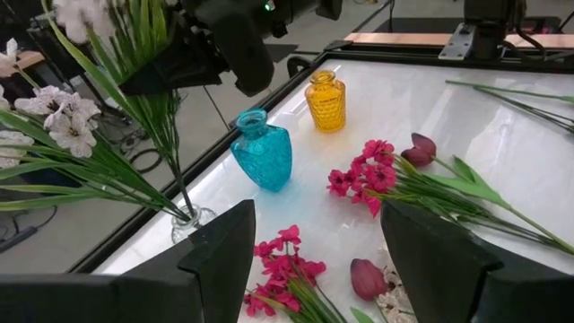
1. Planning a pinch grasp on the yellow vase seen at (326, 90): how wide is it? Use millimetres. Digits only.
67
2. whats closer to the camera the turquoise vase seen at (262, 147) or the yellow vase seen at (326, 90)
turquoise vase
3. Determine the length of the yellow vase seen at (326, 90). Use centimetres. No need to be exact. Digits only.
11
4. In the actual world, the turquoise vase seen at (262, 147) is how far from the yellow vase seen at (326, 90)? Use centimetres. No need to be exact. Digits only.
19
